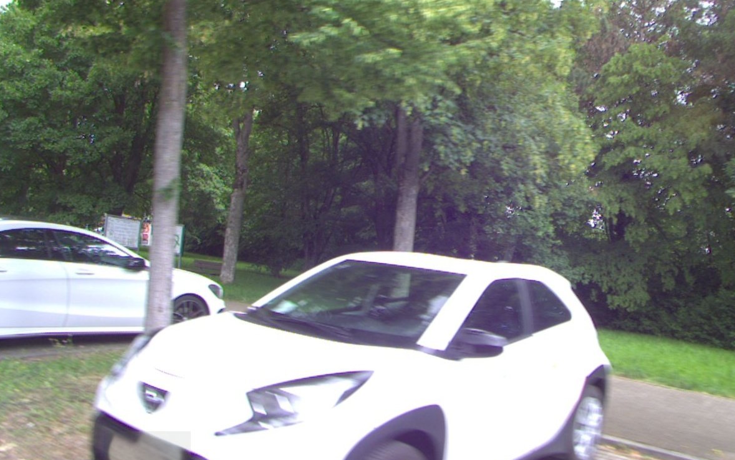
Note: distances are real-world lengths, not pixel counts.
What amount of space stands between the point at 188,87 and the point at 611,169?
19477 millimetres

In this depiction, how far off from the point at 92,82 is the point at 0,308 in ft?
61.4

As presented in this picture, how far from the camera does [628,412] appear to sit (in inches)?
243

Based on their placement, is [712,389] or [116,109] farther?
[116,109]

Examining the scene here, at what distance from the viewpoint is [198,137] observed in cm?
2757

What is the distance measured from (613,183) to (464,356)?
20976 mm

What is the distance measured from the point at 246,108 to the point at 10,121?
15583 mm

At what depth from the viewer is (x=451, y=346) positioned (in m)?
3.18

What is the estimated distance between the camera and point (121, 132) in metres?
24.3

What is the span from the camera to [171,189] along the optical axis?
229 inches

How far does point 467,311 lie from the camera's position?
11.0 ft

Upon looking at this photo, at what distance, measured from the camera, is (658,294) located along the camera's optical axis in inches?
935

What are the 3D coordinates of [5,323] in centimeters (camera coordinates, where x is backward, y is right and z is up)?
(-698, -377, -97)

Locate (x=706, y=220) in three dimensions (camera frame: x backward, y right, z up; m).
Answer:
(-20.38, 11.90, 0.36)

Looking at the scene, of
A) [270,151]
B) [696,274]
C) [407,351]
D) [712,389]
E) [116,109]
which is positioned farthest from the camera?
[270,151]

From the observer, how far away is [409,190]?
13.8m

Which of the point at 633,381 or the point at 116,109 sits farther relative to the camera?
the point at 116,109

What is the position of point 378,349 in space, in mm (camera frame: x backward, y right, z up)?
(-3112, 59, -587)

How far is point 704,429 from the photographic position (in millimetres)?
5689

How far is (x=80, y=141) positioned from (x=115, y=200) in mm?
2427

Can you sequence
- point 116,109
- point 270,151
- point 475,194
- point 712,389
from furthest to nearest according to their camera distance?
point 270,151 > point 116,109 > point 475,194 > point 712,389

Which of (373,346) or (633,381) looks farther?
(633,381)

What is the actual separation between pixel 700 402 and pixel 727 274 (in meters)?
18.3
